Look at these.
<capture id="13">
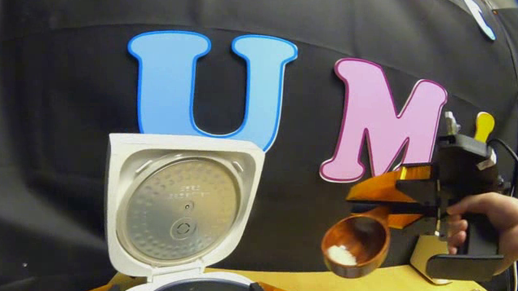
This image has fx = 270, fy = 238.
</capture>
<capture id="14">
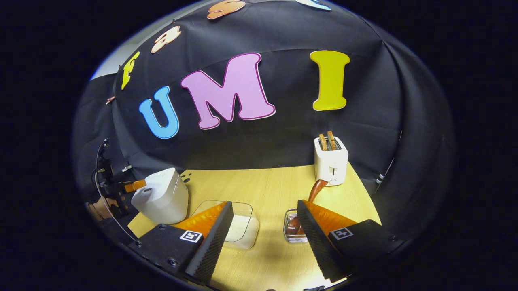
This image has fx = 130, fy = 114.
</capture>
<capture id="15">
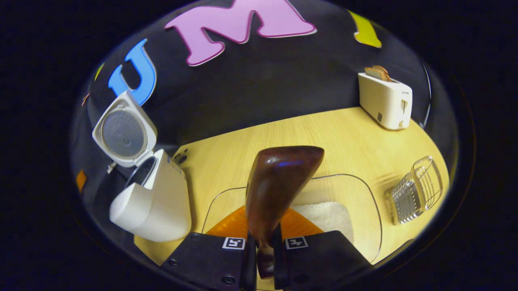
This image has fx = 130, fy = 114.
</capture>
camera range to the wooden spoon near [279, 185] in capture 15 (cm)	5.7
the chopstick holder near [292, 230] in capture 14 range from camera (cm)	25.7
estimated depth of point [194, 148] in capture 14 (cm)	67.8
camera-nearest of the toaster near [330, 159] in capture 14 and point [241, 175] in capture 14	toaster near [330, 159] in capture 14
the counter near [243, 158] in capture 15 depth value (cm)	39.9
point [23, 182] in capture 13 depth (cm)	43.0
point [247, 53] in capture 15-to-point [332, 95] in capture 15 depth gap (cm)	11.4
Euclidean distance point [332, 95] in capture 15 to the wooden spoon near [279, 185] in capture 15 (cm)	45.7
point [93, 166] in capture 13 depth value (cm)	47.6
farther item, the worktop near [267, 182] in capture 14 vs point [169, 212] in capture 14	worktop near [267, 182] in capture 14
